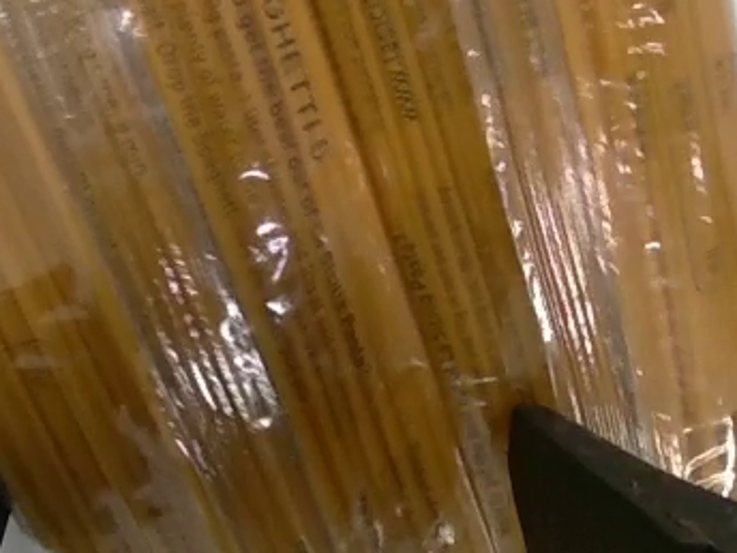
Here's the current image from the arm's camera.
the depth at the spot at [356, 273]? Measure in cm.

Depth: 12.3 centimetres.

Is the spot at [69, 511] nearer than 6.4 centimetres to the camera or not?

no

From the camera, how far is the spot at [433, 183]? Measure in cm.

It's roughly 12.8 centimetres from the lens.

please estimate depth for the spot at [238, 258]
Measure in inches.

Around 4.5 inches.

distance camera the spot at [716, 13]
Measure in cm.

The depth is 14.0 centimetres.

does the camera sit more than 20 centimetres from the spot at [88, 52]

no

